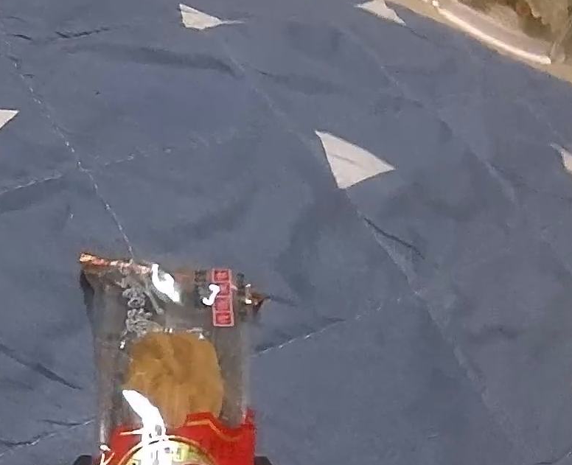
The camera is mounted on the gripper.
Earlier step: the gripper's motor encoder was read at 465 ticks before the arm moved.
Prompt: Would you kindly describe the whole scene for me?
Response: A blue quilted fabric with scattered white triangles and stitched lines fills most of the view. Near the bottom left is a shiny packet, clear at the top and red lower down, with something tan inside. A pale-edged object is partly visible in the top right corner.

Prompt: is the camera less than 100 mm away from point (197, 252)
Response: no

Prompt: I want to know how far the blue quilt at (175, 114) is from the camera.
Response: 256 mm

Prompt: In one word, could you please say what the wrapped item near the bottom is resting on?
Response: Quilt

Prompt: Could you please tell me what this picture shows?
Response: It shows a clear and red packet with a tan item inside, lying on blue quilted fabric with white triangles.

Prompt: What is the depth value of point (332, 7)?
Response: 386 mm

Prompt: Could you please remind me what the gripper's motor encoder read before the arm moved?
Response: It read 465 ticks.

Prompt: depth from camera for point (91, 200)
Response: 208 mm

